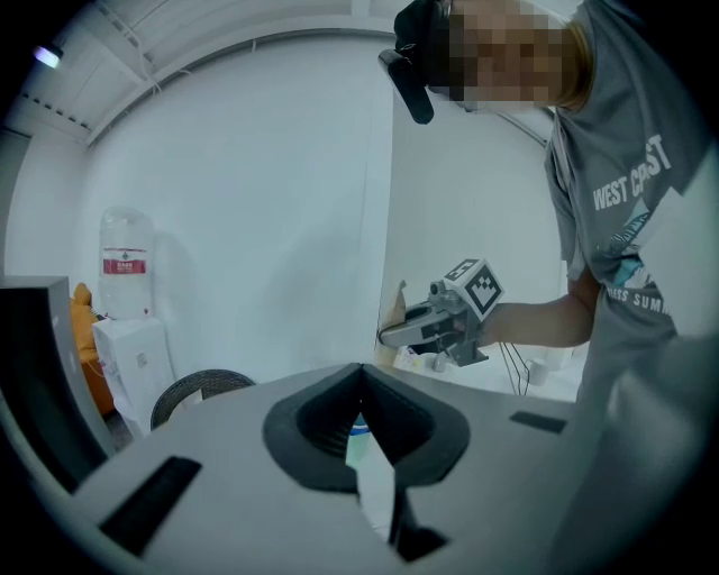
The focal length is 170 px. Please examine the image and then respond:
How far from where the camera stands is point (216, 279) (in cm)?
56.3

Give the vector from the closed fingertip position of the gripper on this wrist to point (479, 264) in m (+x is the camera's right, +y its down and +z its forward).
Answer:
(0.161, -0.085, 0.100)

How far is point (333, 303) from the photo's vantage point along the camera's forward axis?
0.595 meters

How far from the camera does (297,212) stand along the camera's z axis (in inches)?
22.22

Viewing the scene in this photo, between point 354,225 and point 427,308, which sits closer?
point 427,308

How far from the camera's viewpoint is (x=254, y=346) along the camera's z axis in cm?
59.8

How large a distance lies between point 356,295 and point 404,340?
0.369 m

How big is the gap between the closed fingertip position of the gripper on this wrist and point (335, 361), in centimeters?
56.2

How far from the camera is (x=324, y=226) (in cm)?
57.3

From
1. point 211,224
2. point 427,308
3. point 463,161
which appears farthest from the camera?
point 463,161

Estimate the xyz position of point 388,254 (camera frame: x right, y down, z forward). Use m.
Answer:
(0.126, -0.144, 0.741)

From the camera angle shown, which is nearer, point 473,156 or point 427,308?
point 427,308

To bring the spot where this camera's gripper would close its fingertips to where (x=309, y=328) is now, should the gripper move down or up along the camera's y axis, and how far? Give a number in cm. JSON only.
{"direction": "down", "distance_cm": 10.1}

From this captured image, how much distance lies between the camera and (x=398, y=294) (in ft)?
0.821

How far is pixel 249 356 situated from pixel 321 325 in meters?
0.349

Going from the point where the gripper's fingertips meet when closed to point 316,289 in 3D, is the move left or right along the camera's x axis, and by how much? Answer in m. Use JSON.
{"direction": "left", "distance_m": 0.163}

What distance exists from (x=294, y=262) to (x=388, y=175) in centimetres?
47.1

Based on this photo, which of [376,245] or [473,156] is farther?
[473,156]

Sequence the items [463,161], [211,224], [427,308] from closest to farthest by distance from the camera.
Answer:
1. [427,308]
2. [211,224]
3. [463,161]

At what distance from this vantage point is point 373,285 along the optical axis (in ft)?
1.948

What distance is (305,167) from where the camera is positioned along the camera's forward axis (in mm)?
551

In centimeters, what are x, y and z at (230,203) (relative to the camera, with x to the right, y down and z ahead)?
(-51.7, -33.3, 54.3)

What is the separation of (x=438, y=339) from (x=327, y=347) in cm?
46.2

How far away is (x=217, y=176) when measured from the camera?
52.5 cm

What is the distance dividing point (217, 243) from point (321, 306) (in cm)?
50.1

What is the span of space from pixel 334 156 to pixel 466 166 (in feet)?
2.396

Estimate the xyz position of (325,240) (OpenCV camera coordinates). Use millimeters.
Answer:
(-122, -161, 577)
